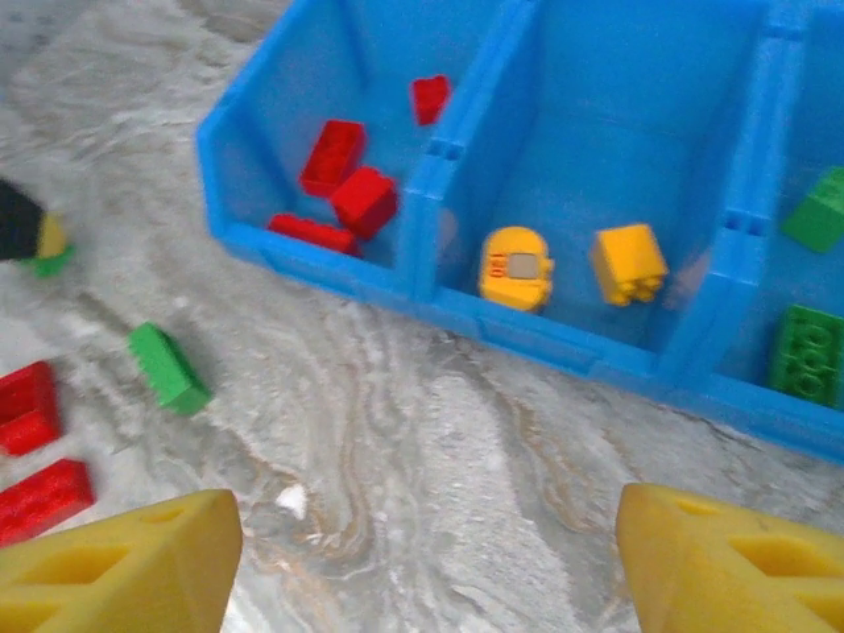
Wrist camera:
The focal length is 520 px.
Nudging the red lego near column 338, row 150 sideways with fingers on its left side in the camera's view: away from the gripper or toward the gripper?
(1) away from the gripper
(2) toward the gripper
2
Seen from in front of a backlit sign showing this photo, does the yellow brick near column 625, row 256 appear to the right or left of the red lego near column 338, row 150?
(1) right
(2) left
1
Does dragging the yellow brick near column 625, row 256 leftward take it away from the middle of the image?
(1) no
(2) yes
1
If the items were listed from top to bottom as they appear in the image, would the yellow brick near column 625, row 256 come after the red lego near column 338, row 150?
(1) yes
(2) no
1
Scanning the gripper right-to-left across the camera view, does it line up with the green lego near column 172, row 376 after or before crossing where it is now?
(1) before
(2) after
2
